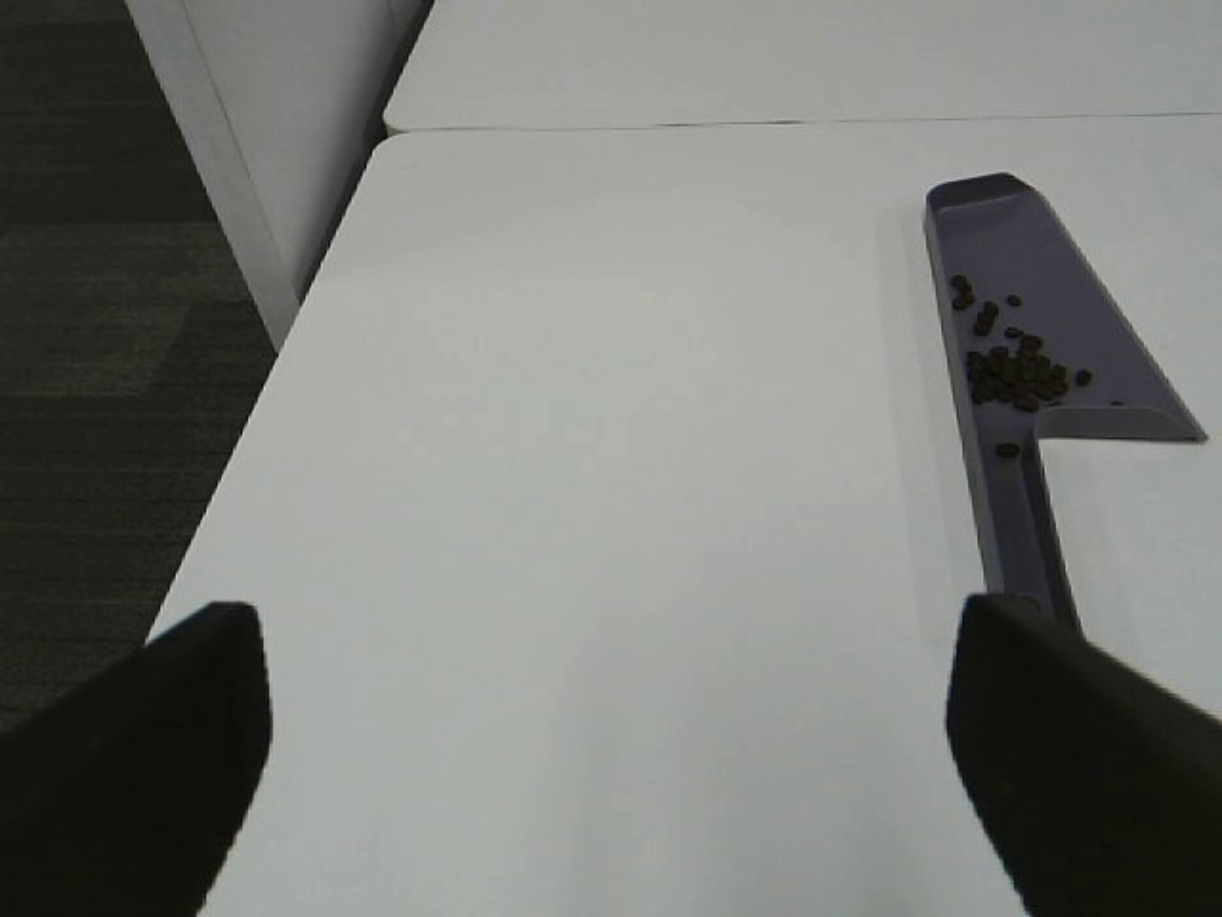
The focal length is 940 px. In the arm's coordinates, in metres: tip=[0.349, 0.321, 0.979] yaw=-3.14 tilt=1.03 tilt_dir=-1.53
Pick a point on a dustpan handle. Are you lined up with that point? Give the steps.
Dustpan handle: at (1026, 545)
Spot straight below the gripper: below the picture
Gap right in the picture ≈ 0.178 m
Gap up in the picture ≈ 0.170 m
Picture right, in the arm's axes = (cos(yaw), sin(yaw)) = (cos(-3.14), sin(-3.14)) = (-1.000, -0.002)
Picture up, in the arm's axes = (-sin(yaw), cos(yaw)) = (0.002, -1.000)
Move = gap right * picture right + gap up * picture up = 0.178 * (-1.000, -0.002) + 0.170 * (0.002, -1.000) = (-0.178, -0.170) m
Goal = tip + move = (0.349, 0.321) + (-0.178, -0.170) = (0.171, 0.151) m
Length of the move = sqrt((-0.178)^2 + (-0.170)^2) = 0.246 m
Lined up (within 0.02 m)? 0.246 >= 0.02, so no
